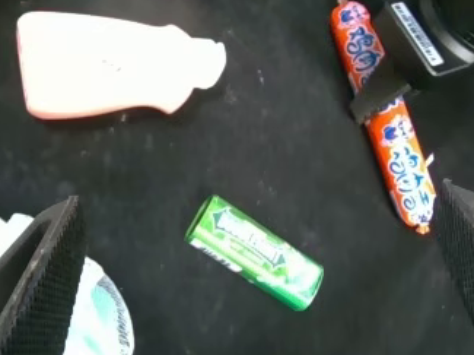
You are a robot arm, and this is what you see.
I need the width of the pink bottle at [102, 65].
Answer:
Roughly 4.7 cm
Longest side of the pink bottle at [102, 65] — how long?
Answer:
Roughly 11.3 cm
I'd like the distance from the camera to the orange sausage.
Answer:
Roughly 32.4 cm
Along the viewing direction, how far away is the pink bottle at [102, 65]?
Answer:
Roughly 24.3 cm
